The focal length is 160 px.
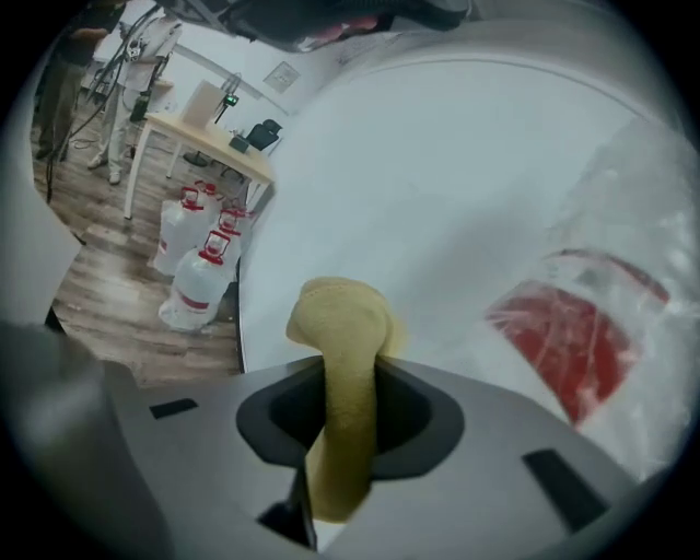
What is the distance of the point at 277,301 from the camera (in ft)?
2.233

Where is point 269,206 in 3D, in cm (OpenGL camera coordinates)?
(-61.5, 53.5, -110.2)

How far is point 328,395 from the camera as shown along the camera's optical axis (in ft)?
0.287

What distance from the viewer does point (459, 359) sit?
0.263 m

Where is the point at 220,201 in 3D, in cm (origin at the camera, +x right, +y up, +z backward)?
(-87.5, 50.6, -87.1)

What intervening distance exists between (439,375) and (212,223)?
3.738 feet

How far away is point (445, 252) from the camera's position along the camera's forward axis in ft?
1.092

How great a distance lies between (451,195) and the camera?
34.9 centimetres

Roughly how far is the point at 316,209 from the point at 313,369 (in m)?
0.702

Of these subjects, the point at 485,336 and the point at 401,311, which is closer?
the point at 485,336

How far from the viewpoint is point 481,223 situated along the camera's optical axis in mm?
295

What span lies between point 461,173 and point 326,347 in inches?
19.52

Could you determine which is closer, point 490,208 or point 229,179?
point 490,208

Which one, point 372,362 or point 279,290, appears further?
point 279,290

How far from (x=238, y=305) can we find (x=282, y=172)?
1.103m

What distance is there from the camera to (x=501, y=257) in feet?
0.849

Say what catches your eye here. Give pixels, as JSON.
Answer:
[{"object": "cloth", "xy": [339, 316]}]

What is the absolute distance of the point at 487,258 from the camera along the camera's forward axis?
276mm
